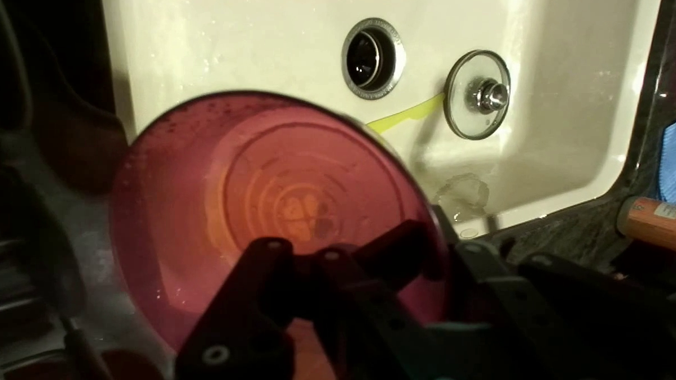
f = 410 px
1. Quick one: depth of point (405, 84) in mm? Format: JSON
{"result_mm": 636}
2. Quick one: depth of point (455, 14) in mm? Format: JSON
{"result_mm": 648}
3. Quick one: depth of point (187, 37) in mm? Format: JSON
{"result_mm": 447}
4. Quick one: depth of point (4, 229) in mm? Format: JSON
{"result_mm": 190}
5. Quick one: depth of point (363, 27) in mm? Format: JSON
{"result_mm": 573}
6. Quick one: depth of point (135, 336) in mm? Format: JSON
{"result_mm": 251}
